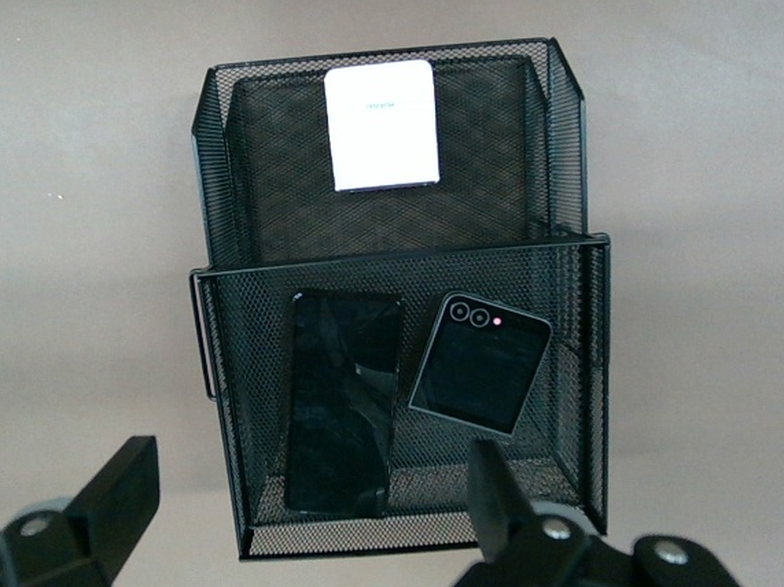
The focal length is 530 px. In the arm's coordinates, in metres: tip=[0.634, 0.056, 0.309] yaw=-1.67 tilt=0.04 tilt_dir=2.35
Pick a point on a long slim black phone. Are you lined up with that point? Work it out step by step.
Long slim black phone: pixel (345, 332)
Spot straight below the gripper: (341, 311)
Gap right in the picture ≈ 0.002 m
Gap up in the picture ≈ -0.013 m
Picture right, in the arm's axes = (cos(yaw), sin(yaw)) = (cos(-1.67), sin(-1.67)) = (-0.099, -0.995)
Picture up, in the arm's axes = (-sin(yaw), cos(yaw)) = (0.995, -0.099)
Move = gap right × picture right + gap up × picture up = 0.002 × (-0.099, -0.995) + (-0.013) × (0.995, -0.099) = (-0.013, -0.001) m
Target = tip + move = (0.634, 0.056) + (-0.013, -0.001) = (0.621, 0.055) m
Distance to move = √((-0.013)² + (-0.001)²) = 0.013 m
Lined up (within 0.02 m)? 0.013 < 0.02, so yes
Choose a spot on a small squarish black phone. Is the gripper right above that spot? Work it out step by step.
Small squarish black phone: pixel (485, 347)
Spot straight below the gripper: (341, 311)
Gap right in the picture ≈ 0.091 m
Gap up in the picture ≈ -0.021 m
Picture right, in the arm's axes = (cos(yaw), sin(yaw)) = (cos(-1.67), sin(-1.67)) = (-0.099, -0.995)
Picture up, in the arm's axes = (-sin(yaw), cos(yaw)) = (0.995, -0.099)
Move = gap right × picture right + gap up × picture up = 0.091 × (-0.099, -0.995) + (-0.021) × (0.995, -0.099) = (-0.030, -0.088) m
Target = tip + move = (0.634, 0.056) + (-0.030, -0.088) = (0.604, -0.032) m
Distance to move = √((-0.030)² + (-0.088)²) = 0.093 m
Lined up (within 0.02 m)? 0.093 ≥ 0.02, so no
